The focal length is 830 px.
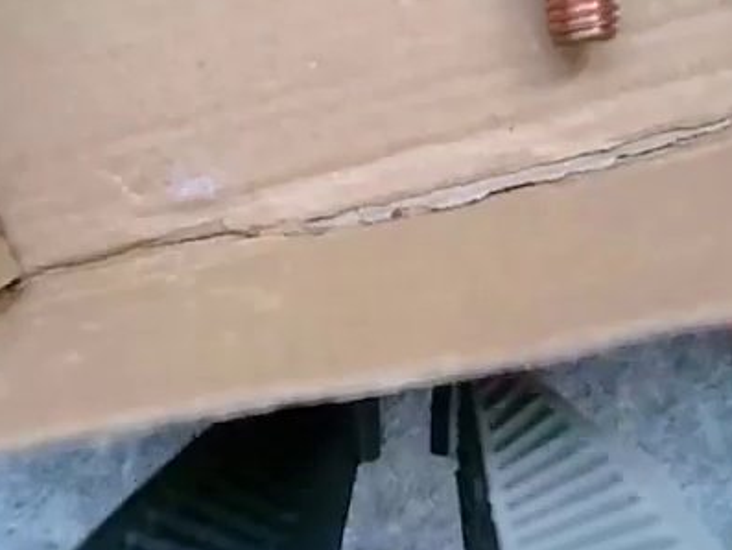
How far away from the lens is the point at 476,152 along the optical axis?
11.5cm

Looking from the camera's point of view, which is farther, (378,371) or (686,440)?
(686,440)

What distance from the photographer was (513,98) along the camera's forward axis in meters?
0.113

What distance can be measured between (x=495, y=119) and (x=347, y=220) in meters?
0.026

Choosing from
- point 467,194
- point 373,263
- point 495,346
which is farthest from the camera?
point 467,194

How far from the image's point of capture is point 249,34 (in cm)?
11.5

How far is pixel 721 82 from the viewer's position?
0.359 feet

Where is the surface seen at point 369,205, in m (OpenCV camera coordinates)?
(0.001, -0.010, 0.119)

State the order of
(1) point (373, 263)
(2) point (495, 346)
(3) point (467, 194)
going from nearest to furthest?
(2) point (495, 346) → (1) point (373, 263) → (3) point (467, 194)

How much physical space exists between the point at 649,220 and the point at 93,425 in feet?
0.181

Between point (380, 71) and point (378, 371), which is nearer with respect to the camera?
point (378, 371)

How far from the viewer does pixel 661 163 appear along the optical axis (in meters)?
0.108

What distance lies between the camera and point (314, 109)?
4.60 inches

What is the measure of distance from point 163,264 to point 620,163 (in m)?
0.066

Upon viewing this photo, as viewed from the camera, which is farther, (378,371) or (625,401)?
(625,401)

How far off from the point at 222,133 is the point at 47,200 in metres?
0.028

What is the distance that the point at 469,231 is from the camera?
3.90 inches

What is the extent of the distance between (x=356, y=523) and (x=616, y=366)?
0.047m

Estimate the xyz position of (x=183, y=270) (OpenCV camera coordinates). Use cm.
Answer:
(-2.5, -0.1, 11.9)

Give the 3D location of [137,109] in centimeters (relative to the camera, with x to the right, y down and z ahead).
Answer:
(-3.2, -2.3, 12.0)

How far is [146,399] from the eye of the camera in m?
0.070

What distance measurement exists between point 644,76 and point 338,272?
0.051 metres

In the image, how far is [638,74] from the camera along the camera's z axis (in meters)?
0.110
